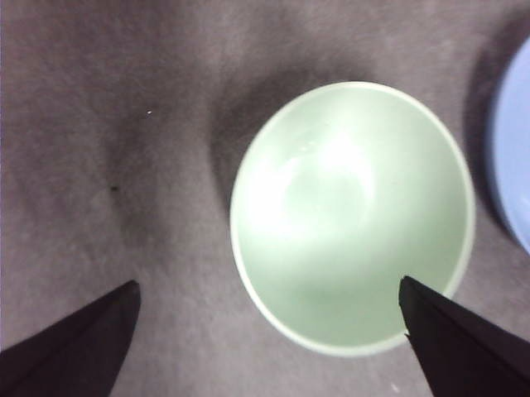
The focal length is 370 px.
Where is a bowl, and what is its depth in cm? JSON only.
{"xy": [352, 215], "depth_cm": 24.2}
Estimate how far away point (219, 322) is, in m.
0.23
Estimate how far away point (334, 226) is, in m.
0.24
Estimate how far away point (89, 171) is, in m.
0.21
